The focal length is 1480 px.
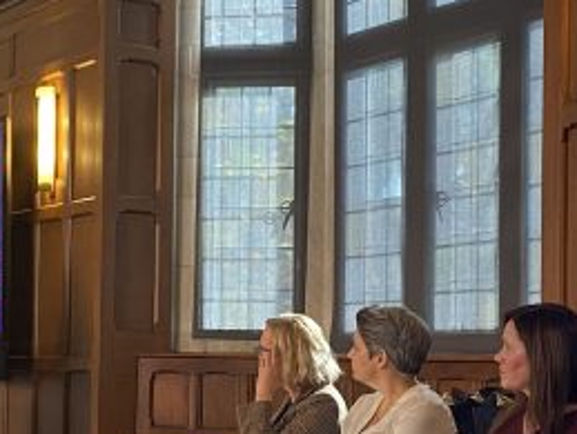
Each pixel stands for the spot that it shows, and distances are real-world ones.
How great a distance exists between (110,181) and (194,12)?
3.53ft

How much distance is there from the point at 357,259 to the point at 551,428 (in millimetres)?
3599

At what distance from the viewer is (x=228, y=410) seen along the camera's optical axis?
6169 mm

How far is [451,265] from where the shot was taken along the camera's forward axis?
6244 millimetres

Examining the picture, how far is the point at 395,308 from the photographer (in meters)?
3.59

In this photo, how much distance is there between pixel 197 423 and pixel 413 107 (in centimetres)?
165

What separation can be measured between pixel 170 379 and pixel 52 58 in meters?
1.68

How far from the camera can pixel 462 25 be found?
20.6 feet

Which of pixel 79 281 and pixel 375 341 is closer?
pixel 375 341

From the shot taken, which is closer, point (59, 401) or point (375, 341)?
point (375, 341)

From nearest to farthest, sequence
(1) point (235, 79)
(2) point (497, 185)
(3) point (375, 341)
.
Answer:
(3) point (375, 341), (2) point (497, 185), (1) point (235, 79)

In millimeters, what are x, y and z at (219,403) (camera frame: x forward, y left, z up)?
(6181, 290, -785)

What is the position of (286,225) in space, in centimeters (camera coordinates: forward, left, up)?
(699, 1, -4)

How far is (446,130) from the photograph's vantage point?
6.35 meters

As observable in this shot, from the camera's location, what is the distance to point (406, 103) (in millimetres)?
6527

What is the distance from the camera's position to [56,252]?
6.89 m

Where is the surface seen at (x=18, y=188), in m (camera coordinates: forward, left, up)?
(7.20, 1.31, 0.14)

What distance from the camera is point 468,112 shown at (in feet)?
20.5

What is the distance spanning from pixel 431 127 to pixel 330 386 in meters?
2.54

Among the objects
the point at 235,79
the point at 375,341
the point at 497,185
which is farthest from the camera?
the point at 235,79

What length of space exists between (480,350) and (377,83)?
1.39 metres

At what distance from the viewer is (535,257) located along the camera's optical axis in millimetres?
5871
